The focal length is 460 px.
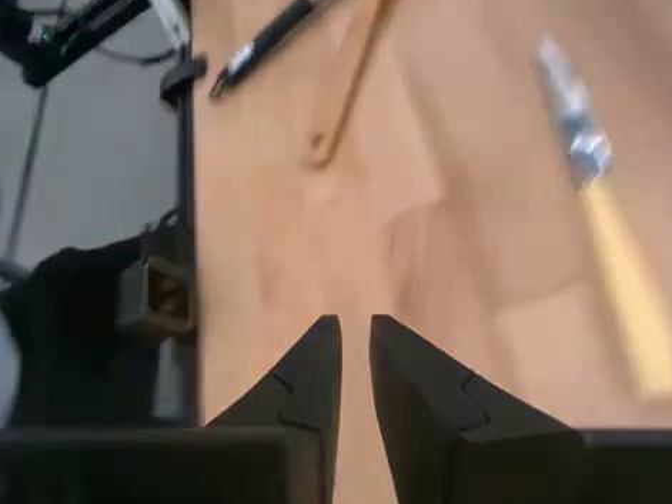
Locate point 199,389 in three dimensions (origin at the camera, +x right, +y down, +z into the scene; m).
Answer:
(-0.096, 0.096, 0.318)

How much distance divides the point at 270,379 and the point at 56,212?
2.129m

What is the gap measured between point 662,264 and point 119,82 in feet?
7.347

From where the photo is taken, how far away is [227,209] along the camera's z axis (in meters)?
0.371

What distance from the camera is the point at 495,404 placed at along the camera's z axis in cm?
6.5

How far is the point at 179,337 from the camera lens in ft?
1.087

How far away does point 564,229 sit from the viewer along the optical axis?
25.2 cm

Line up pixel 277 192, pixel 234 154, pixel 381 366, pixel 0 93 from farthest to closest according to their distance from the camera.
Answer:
pixel 0 93 > pixel 234 154 > pixel 277 192 > pixel 381 366

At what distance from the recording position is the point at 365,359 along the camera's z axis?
0.899 feet

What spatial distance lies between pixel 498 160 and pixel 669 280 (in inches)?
4.28

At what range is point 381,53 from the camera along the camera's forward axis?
358 millimetres

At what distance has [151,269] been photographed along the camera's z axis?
31.5 cm

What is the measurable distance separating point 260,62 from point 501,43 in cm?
21.3

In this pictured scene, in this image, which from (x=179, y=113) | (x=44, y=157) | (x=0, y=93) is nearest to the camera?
(x=179, y=113)

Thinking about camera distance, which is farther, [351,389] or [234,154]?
[234,154]

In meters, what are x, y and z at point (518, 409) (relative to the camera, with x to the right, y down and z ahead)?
(0.025, 0.022, 0.064)

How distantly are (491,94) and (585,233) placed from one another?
0.368 feet

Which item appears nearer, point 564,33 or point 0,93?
point 564,33

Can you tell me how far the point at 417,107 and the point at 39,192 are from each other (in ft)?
7.056

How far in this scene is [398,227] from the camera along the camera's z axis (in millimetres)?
296

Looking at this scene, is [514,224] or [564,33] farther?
[564,33]

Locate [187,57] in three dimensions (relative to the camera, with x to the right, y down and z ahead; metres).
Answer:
(-0.156, -0.204, 0.479)

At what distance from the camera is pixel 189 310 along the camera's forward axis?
13.01 inches
